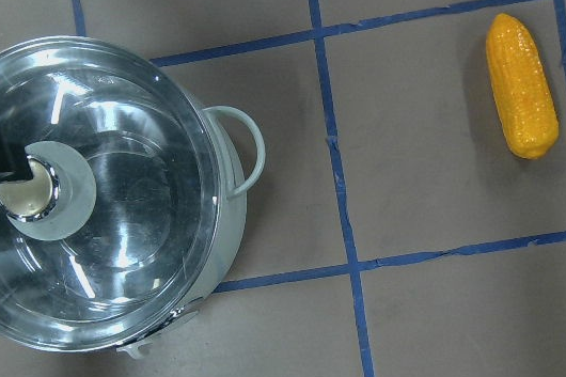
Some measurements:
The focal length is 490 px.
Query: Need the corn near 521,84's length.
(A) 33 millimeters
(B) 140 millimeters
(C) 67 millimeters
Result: B
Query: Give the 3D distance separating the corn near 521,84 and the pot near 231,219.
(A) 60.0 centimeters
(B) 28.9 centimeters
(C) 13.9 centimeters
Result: B
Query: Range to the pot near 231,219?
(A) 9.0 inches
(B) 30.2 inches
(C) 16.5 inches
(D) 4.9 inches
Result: C
